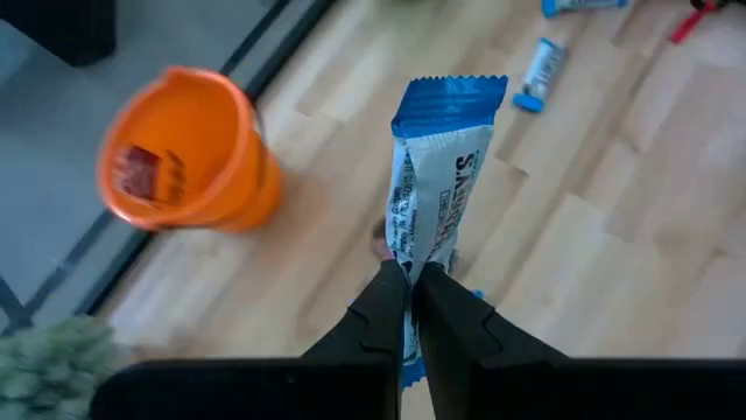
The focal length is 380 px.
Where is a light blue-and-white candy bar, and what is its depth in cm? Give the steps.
Location: (441, 200)
Opposite edges: (405, 269), (456, 77)
Size in pixels = √((456 - 405)² + (269 - 77)²) = 199 px
Real size ≈ 4.7 cm
Distance = focal length × real size / size in pixels = 380 × 4.7 / 199 = 9.0 cm
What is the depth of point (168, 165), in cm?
44.0
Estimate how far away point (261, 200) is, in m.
0.412
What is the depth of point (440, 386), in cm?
7.8
